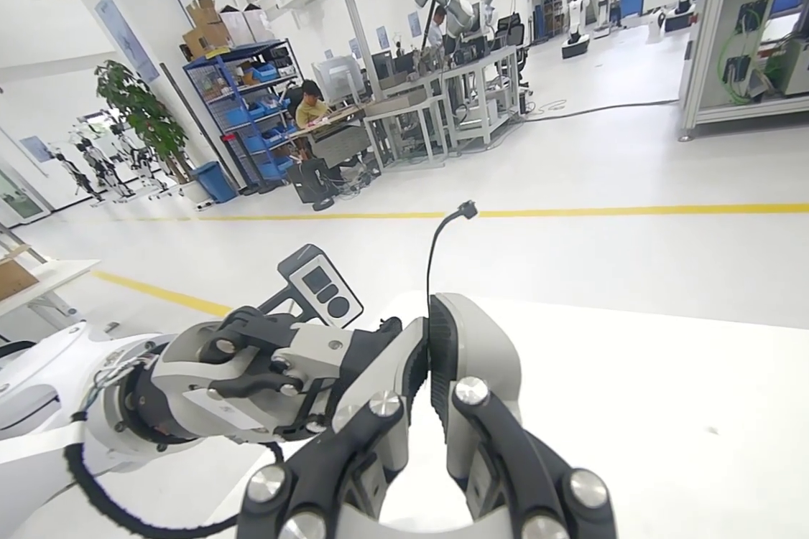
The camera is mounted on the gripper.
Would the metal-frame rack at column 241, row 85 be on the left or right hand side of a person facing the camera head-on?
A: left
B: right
B
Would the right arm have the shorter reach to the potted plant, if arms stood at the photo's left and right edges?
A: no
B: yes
A
